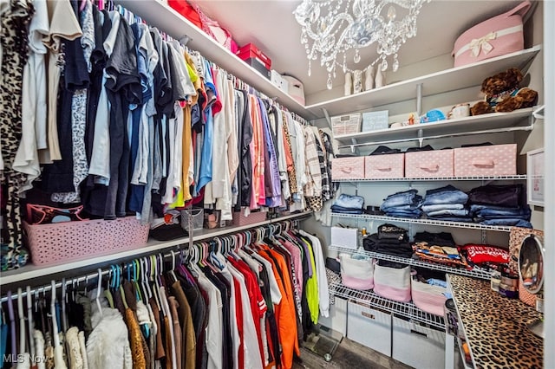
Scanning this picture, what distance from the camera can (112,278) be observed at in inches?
33.9

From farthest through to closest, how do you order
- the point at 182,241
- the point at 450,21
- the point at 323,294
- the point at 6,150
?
the point at 323,294
the point at 450,21
the point at 182,241
the point at 6,150

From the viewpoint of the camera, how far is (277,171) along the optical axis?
1260mm

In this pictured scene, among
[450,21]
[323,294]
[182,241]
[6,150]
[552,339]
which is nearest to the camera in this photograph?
[552,339]

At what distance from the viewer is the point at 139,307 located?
80 centimetres

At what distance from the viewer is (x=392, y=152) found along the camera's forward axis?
1.56m

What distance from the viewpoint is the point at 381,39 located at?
0.98 metres

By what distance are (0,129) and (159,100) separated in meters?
0.40

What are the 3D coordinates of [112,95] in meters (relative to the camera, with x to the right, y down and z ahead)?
(-0.55, -0.30, 0.66)

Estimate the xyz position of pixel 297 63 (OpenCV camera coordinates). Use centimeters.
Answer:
(17, -105, 172)

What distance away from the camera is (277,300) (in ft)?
4.20

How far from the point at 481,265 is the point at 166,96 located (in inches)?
76.0

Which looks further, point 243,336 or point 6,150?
point 243,336

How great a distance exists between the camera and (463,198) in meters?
1.29

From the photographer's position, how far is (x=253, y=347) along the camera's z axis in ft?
3.58

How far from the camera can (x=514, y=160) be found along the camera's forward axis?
1.09m

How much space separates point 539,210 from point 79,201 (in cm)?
207

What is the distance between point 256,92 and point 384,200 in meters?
1.32

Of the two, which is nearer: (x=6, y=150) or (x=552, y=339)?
(x=552, y=339)

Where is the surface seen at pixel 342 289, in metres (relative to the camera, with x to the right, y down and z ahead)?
(0.58, 0.93, 1.74)

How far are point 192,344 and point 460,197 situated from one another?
1.75 m

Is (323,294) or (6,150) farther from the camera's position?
(323,294)

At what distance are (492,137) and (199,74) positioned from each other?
1.99 metres
